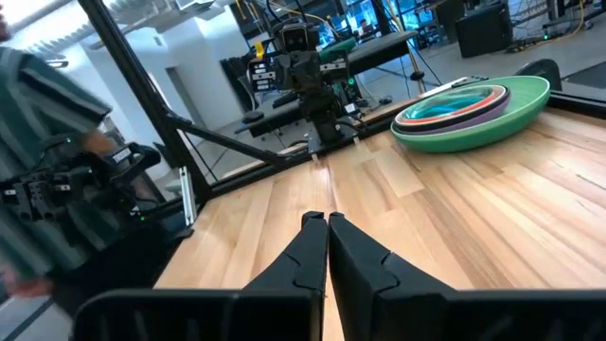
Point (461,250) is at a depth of 31 cm.
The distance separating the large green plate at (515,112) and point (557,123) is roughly 7 cm.
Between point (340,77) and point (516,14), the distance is 521 cm.
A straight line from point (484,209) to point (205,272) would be 40 cm long.
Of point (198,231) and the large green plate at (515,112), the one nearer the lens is the large green plate at (515,112).
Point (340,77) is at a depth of 57 cm.
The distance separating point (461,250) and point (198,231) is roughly 51 cm.
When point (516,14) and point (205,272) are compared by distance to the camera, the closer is point (205,272).
